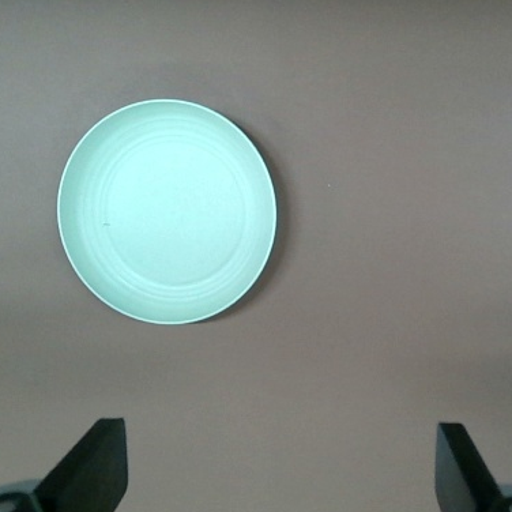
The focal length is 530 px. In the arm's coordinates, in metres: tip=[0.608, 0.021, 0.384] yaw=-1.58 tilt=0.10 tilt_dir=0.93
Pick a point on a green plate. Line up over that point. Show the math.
Green plate: pixel (166, 211)
Where the gripper would land: (338, 277)
Offset right in the image: about -0.178 m
Offset up in the image: about 0.070 m
Image right, in the arm's axes = (cos(yaw), sin(yaw)) = (cos(-1.58), sin(-1.58)) = (-0.009, -1.000)
Image up, in the arm's axes = (-sin(yaw), cos(yaw)) = (1.000, -0.009)
Move = offset right * image right + offset up * image up = -0.178 * (-0.009, -1.000) + 0.070 * (1.000, -0.009) = (0.072, 0.177) m
Target = tip + move = (0.608, 0.021) + (0.072, 0.177) = (0.680, 0.198) m
Distance to move = sqrt(0.072^2 + 0.177^2) = 0.191 m
Lined up before the move (within 0.02 m)? 0.191 >= 0.02, so no
